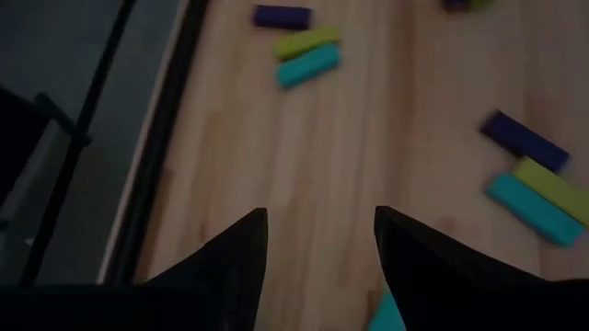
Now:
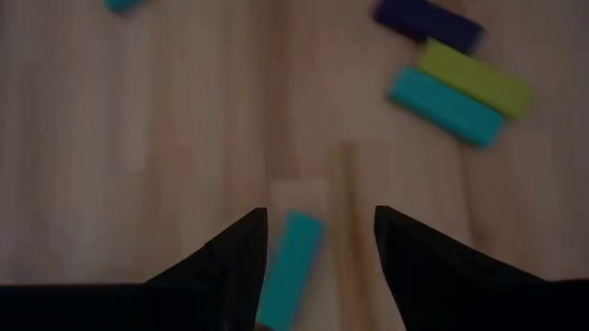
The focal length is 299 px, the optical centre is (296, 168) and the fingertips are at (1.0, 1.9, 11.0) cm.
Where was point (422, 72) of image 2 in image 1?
[517, 179]
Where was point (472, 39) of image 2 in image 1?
[561, 162]
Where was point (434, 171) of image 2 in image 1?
[517, 255]
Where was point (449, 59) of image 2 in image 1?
[539, 173]
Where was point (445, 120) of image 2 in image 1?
[532, 219]
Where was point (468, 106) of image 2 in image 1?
[553, 212]
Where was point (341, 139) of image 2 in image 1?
[445, 215]
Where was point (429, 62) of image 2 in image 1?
[522, 173]
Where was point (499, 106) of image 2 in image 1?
[578, 216]
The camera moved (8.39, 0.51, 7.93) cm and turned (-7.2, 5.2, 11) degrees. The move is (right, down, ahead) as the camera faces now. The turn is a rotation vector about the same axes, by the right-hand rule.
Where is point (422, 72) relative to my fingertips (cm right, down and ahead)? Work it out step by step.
Match in image 1: (517, 179)
Lens distortion: small
With the camera's turn undone = (517, 179) rotated by (7.2, -5.2, -11) degrees = (475, 104)
Shift in x = 475 − 422 = 53 px
Pixels from centre = 475 − 296 = 179 px
Depth = (focal length × move right − pixels from centre × move ahead) ÷ shift = (299 × 8.39 − 179 × 7.93) ÷ 53 = (2508.61 − 1419.47) ÷ 53 = 1089.14 ÷ 53 = 20.5 cm
Right of the camera = (x − centre x) × depth ÷ focal length = (422 − 296) × 20.5 ÷ 299 = 8.6 cm
Down from the camera = (y − centre y) × depth ÷ focal length = (72 − 168) × 20.5 ÷ 299 = -6.6 cm
From the fingertips = (right, down, depth) − fingertips = (8.6, -6.6, 20.5) − (1.0, 1.9, 11.0) = (7.6, -8.5, 9.5) cm
Would closing now pinch that exact spot? no
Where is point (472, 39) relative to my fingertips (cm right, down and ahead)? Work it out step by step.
Match in image 1: (561, 162)
Lens distortion: small
With the camera's turn undone = (561, 162) rotated by (7.2, -5.2, -11) degrees = (512, 80)
Shift in y = 80 − 39 = 41 px
Pixels from centre = 80 − 168 = -88 px
Depth = (focal length × move down − pixels from centre × move ahead) ÷ shift = (299 × 0.51 − (-88) × 7.93) ÷ 41 = (152.49 − (-697.84)) ÷ 41 = 850.33 ÷ 41 = 20.7 cm
Right of the camera ≈ 12.4 cm
Down from the camera ≈ -9.1 cm
From the fingertips = (right, down, depth) − fingertips = (12.4, -9.1, 20.7) − (1.0, 1.9, 11.0) = (11.4, -11.0, 9.7) cm
Would closing now pinch that exact spot? no
